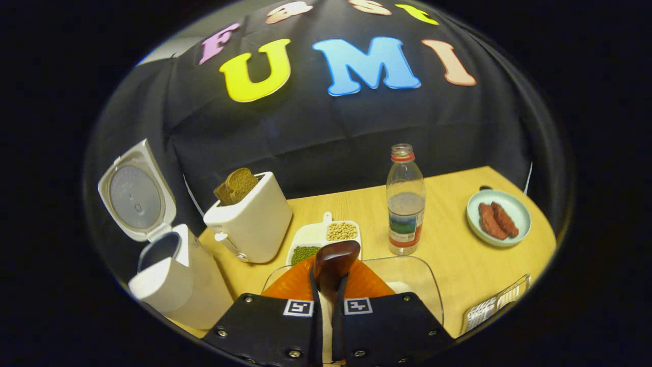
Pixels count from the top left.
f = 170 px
Query: Quick one: the spot at pixel [201, 217] or the spot at pixel [316, 271], which is farther out from the camera?
Result: the spot at pixel [201, 217]
Query: What distance is there between the spot at pixel [433, 107] and the spot at pixel [221, 140]? Roughly is fine.
Result: about 851 mm
Query: Tell me which of the spot at pixel [299, 229] and the spot at pixel [221, 140] is more distant from the lens.
Result: the spot at pixel [221, 140]
